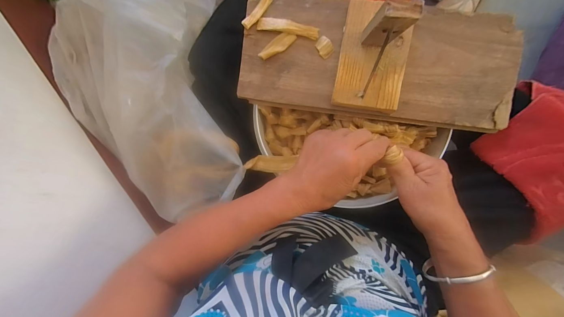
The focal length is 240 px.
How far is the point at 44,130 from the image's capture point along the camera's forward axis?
42.9cm

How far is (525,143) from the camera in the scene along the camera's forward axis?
13.04 inches

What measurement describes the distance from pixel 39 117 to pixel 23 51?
205 millimetres

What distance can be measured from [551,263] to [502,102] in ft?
1.165

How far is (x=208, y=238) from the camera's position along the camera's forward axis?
0.266m

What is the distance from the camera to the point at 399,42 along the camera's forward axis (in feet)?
1.052

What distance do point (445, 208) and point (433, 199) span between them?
0.57 inches

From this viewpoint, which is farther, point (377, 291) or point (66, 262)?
point (66, 262)

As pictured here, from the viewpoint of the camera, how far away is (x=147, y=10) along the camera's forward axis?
1.181 ft

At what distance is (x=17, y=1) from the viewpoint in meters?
0.573

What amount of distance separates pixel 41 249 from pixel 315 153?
385 mm

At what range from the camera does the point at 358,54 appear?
0.324 metres

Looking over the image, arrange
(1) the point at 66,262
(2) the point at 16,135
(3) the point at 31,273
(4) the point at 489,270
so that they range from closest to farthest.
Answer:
(4) the point at 489,270
(3) the point at 31,273
(1) the point at 66,262
(2) the point at 16,135

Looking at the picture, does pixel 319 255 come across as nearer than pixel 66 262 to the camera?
Yes

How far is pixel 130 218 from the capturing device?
1.489 ft

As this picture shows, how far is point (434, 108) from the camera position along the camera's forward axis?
0.337m

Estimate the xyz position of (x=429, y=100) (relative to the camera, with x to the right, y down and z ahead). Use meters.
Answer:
(0.209, -0.082, 0.337)

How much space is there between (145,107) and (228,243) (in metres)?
0.244

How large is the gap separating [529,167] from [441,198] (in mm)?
183

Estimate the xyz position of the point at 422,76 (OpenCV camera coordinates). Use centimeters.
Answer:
(20.0, -11.7, 33.7)

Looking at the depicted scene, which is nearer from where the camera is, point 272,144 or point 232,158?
point 232,158

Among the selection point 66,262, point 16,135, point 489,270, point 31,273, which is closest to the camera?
point 489,270

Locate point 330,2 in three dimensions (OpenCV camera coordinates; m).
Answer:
(0.069, -0.225, 0.342)
